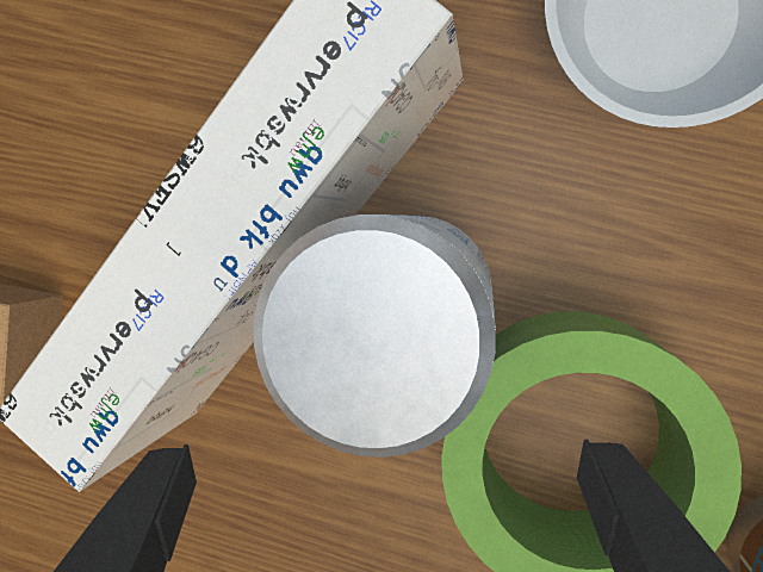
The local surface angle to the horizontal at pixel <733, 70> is 60 deg.
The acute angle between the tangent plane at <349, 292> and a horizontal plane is 0 deg.
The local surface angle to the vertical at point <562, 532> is 0 deg.
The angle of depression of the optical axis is 79 deg.
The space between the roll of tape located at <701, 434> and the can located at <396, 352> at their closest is 0.2 inches.
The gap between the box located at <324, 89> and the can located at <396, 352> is 0.4 inches.
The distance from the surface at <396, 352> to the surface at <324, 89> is 3.3 inches.
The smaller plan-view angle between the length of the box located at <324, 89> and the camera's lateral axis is 50 deg.
